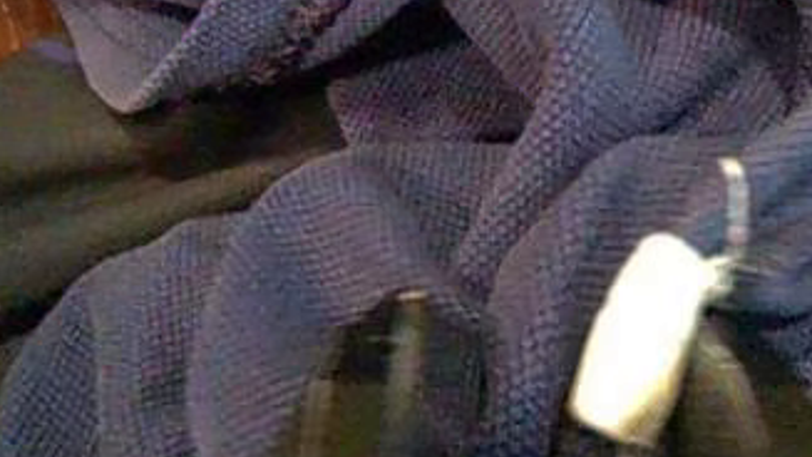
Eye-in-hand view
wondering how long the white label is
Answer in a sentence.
Measured along its longest side, the white label is about 0.018 meters.

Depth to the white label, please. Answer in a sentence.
The white label is at a depth of 0.087 meters.

